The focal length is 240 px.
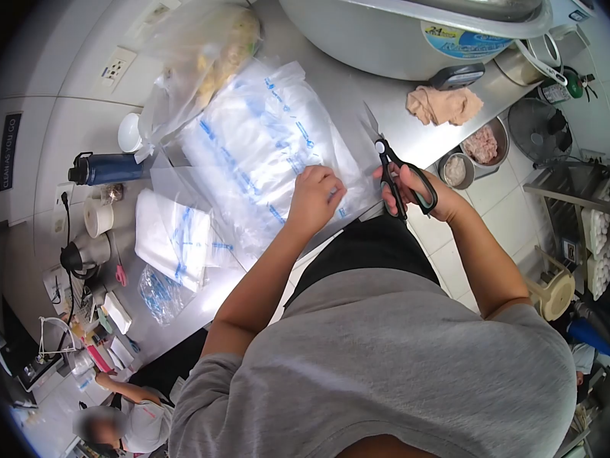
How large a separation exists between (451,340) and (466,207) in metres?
0.227

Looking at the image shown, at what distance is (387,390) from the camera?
12.9 centimetres

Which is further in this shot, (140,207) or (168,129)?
(140,207)

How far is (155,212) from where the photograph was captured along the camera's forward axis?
538 millimetres

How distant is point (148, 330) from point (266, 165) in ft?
4.394

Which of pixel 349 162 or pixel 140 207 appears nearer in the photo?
pixel 349 162

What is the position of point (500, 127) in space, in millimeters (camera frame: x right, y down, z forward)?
(1048, -566, 844)

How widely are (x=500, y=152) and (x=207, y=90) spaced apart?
4.617ft

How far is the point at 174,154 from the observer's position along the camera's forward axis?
20.15 inches

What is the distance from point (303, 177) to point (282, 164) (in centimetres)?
6.9

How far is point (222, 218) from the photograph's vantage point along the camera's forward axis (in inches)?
19.70

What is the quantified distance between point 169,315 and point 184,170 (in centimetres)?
47.0

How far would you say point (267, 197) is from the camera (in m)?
0.479

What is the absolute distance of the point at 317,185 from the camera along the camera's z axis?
385mm

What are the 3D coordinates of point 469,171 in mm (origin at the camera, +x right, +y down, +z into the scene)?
(857, -309, 984)

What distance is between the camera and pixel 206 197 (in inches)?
20.08

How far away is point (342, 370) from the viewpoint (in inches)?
6.08

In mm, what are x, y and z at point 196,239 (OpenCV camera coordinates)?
(-269, 24, 533)

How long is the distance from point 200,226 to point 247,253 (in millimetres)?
142

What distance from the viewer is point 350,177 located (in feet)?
1.407
